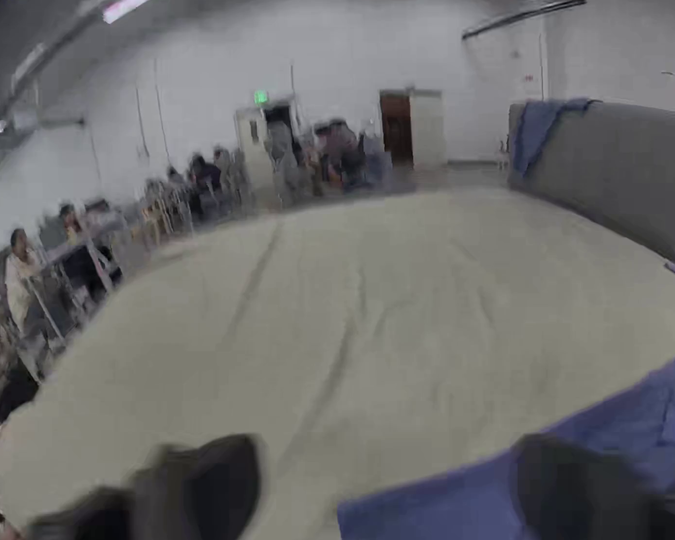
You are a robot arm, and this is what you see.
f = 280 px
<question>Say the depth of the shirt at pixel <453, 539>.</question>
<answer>About 14.8 cm.</answer>
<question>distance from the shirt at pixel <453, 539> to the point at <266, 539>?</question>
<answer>It comes to 18.5 cm.</answer>
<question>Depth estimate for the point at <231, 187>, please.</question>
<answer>About 470.5 cm.</answer>
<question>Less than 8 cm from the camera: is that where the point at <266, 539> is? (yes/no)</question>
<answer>No</answer>
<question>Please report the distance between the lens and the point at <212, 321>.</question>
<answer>The depth is 57.1 cm.</answer>
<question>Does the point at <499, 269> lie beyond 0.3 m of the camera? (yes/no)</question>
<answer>Yes</answer>
